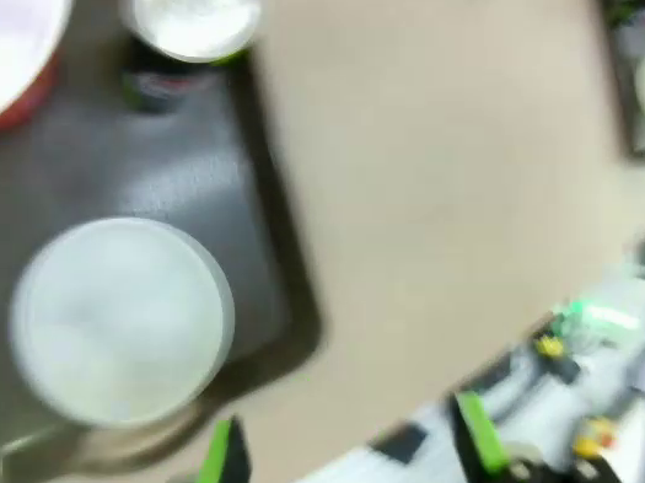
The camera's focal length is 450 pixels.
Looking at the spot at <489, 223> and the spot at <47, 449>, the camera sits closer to the spot at <47, 449>.
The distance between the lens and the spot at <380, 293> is 36.3 cm.
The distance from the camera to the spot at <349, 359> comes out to 35.9 cm.
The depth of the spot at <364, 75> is 33.4 cm.
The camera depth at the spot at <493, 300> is 42.0 cm.
